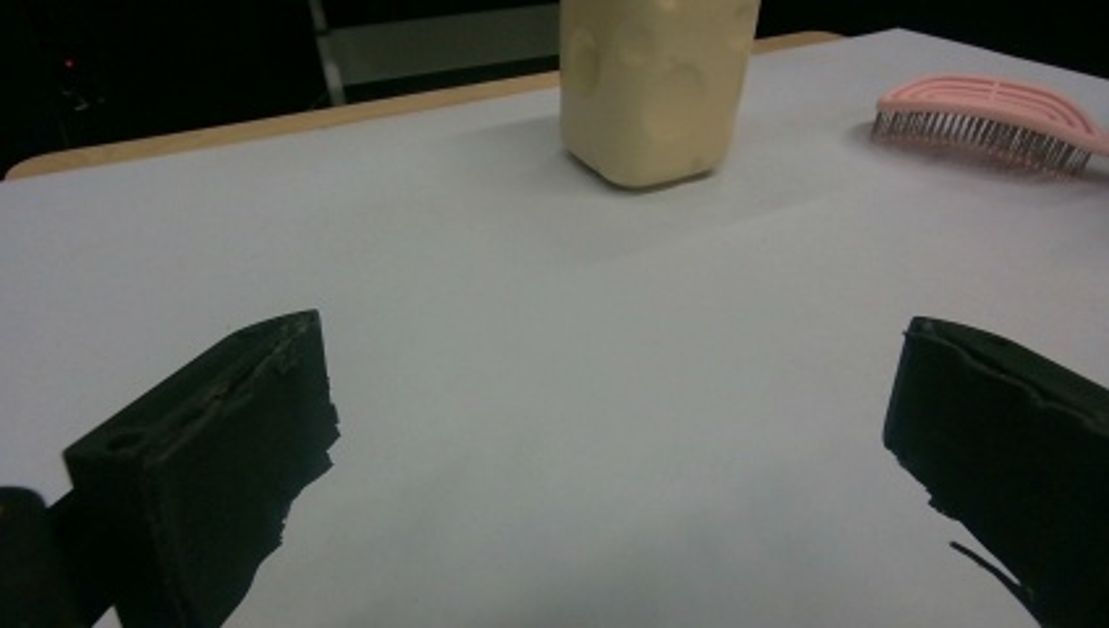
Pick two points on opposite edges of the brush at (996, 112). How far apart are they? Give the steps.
Actual size ≈ 4.8 cm
Opposite edges: (986, 158), (1003, 81)
Size in pixels = √((1003 − 986)² + (158 − 81)²) = 79 px
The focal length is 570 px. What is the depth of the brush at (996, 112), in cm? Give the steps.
Depth = focal length × actual size ÷ size in pixels = 570 × 4.8 ÷ 79 = 34.6 cm
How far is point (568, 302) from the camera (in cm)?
24.4
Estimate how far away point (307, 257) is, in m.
0.270
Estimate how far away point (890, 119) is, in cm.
38.7
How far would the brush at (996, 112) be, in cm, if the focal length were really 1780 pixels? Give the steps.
Depth = focal length × actual size ÷ size in pixels = 1780 × 4.8 ÷ 79 = 108.2 cm
